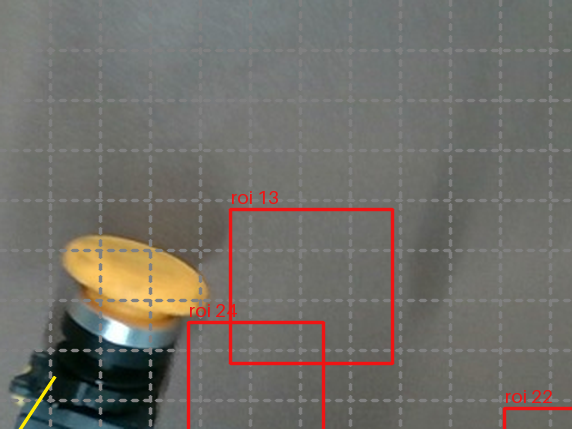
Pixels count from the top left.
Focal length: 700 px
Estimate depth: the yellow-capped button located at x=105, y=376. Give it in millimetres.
169 millimeters
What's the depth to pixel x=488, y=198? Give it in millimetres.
200 millimeters
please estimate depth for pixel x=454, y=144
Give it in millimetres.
198 millimeters
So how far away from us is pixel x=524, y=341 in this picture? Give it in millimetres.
207 millimeters
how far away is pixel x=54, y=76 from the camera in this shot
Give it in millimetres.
187 millimeters
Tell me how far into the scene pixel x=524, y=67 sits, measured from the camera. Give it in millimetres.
196 millimeters
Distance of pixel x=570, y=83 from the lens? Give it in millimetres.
198 millimeters
